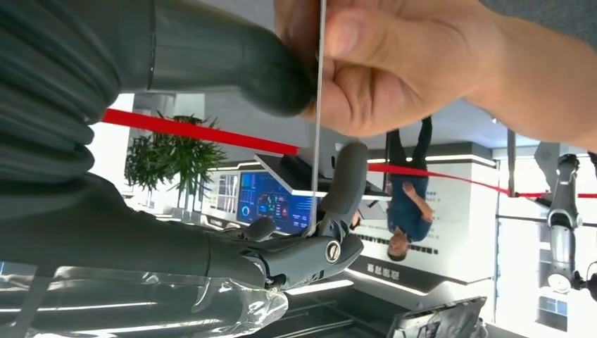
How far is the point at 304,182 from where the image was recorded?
1.15 m

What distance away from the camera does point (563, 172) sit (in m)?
1.45

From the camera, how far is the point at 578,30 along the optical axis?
179.1 cm

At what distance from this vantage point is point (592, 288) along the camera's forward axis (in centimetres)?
126.0
